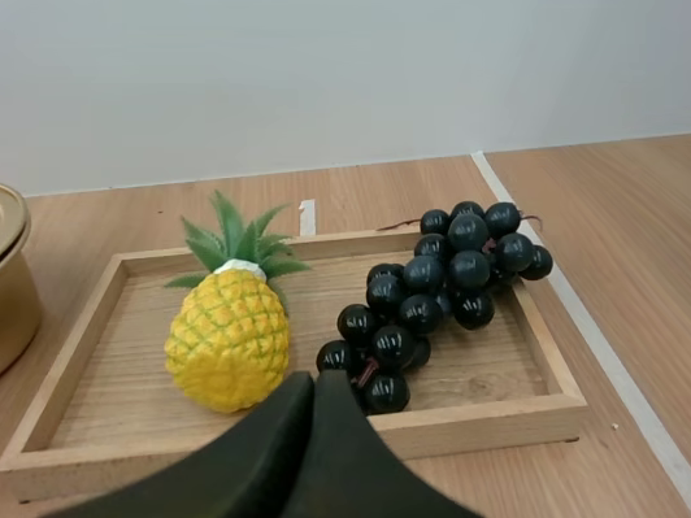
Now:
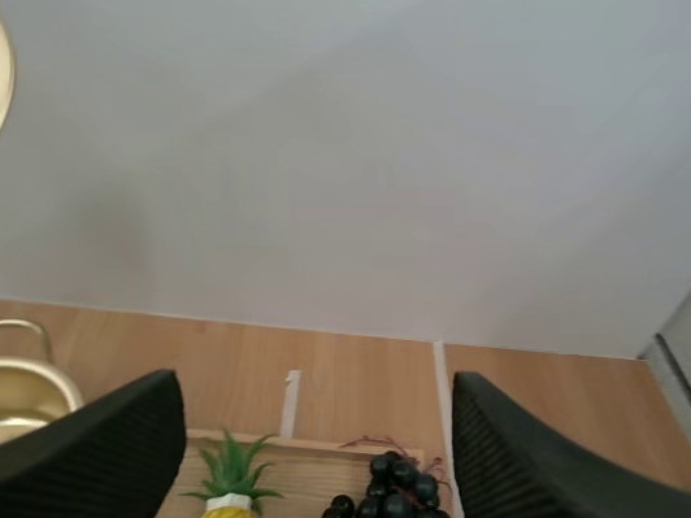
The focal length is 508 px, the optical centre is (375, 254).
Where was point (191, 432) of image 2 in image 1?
[179, 250]
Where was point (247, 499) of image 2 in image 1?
[256, 267]
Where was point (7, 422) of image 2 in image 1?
out of view
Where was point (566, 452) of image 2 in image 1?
on the gripper
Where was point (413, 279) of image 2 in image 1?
[428, 60]
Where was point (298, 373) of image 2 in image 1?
[312, 201]
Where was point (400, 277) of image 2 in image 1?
[411, 59]
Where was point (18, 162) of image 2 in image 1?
out of view
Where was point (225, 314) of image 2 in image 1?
[216, 172]
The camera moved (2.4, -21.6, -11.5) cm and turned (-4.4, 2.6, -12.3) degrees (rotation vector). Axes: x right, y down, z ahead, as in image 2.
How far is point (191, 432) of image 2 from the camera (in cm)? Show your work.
Match in image 1: (179, 250)
Lens distortion: small
With the camera's turn undone = (179, 250) rotated by (4.4, -2.6, 12.3) degrees = (161, 165)
Shift in y = 165 − 432 = -267 px
Pixels from centre = 165 − 254 = -89 px
Depth = (focal length × move down − pixels from centre × move ahead) ÷ shift = (508 × (-21.6) − (-89) × (-11.5)) ÷ (-267) = (-10972.8 − 1023.5) ÷ (-267) = -11996.3 ÷ (-267) = 44.9 cm
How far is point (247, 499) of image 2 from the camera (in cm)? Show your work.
Match in image 1: (256, 267)
Lens distortion: small
With the camera's turn undone = (256, 267) rotated by (4.4, -2.6, 12.3) degrees = (235, 200)
Shift in y = 200 − 499 = -299 px
Pixels from centre = 200 − 254 = -54 px
Depth = (focal length × move down − pixels from centre × move ahead) ÷ shift = (508 × (-21.6) − (-54) × (-11.5)) ÷ (-299) = (-10972.8 − 621) ÷ (-299) = -11593.8 ÷ (-299) = 38.8 cm
